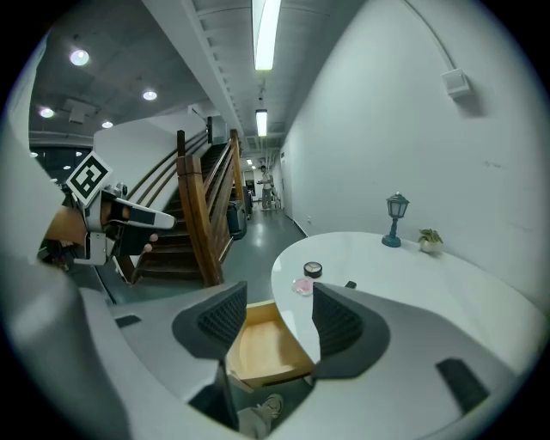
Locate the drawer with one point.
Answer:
(262, 348)

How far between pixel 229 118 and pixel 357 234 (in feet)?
9.80

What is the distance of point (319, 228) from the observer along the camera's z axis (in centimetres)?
164.9

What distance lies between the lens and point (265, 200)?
4.46m

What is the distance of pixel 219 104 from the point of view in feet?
5.30

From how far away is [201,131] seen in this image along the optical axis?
3.83 metres

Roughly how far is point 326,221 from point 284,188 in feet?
9.33

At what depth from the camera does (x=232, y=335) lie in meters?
0.08

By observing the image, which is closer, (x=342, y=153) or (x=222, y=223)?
(x=342, y=153)

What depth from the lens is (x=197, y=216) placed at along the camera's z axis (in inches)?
39.13

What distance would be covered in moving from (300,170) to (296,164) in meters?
0.33

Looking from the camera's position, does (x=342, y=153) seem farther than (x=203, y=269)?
No

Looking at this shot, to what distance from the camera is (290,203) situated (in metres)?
3.49

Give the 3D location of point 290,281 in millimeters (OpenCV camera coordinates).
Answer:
(30, 156, 308)

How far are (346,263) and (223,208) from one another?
81.67 inches

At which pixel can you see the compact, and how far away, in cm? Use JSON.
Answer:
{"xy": [314, 271], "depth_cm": 31.1}

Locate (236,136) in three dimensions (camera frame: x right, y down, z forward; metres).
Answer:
(-1.017, -2.013, 2.742)

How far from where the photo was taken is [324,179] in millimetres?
1339
